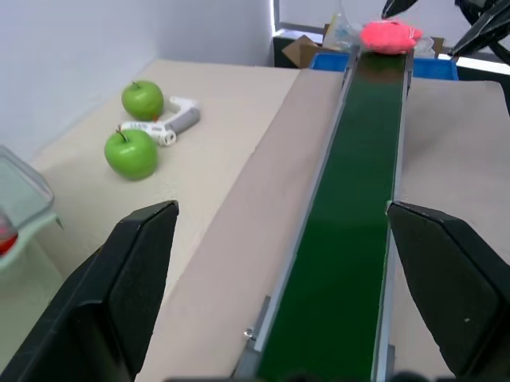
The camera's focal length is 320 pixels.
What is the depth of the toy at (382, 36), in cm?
55.0
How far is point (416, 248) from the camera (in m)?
0.087
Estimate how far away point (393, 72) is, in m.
0.500
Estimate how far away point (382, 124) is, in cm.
40.8
